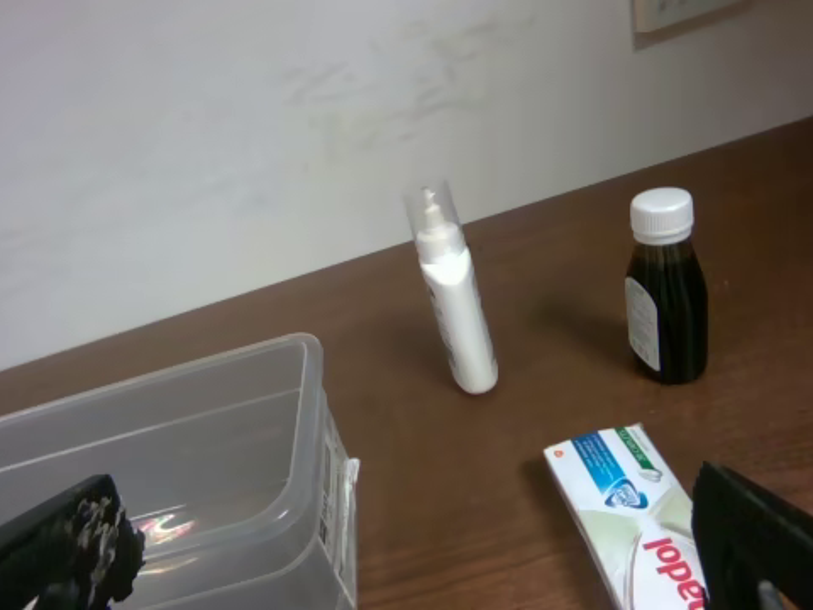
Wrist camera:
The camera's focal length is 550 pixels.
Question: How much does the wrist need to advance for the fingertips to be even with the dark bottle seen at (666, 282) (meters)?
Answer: About 0.206 meters.

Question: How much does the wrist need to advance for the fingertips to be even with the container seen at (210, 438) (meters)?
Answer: About 0.200 meters.

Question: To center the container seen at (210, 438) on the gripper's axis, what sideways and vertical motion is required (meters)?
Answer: The in-plane displacement from the gripper axis to the container seen at (210, 438) amounts to 0.108 meters left and 0.144 meters down.

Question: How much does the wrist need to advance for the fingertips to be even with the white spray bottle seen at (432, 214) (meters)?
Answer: About 0.251 meters.

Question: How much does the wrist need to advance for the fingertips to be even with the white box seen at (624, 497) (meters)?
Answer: About 0.114 meters.

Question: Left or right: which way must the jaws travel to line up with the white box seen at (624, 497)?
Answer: Should be right.

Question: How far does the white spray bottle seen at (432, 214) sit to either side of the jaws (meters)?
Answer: 0.027 meters right or so.

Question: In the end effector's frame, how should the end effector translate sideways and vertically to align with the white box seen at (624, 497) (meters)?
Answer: The sideways and vertical offset from the gripper's axis to the white box seen at (624, 497) is 0.105 meters right and 0.108 meters down.

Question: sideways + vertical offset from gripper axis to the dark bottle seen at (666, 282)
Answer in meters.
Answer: Move the gripper 0.153 meters right and 0.043 meters down.

